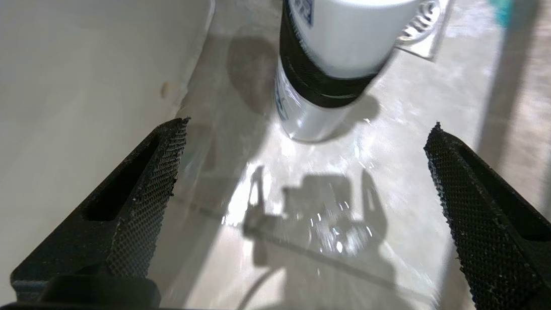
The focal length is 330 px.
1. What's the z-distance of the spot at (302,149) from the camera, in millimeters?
363 mm.
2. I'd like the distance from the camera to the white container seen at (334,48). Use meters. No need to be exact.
0.15 m.
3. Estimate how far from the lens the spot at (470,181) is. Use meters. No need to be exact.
0.09 m.
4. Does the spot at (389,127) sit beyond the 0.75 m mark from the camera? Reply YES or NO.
NO.
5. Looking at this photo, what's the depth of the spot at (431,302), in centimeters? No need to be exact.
33 cm.
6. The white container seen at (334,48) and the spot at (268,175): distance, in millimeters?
217 mm.
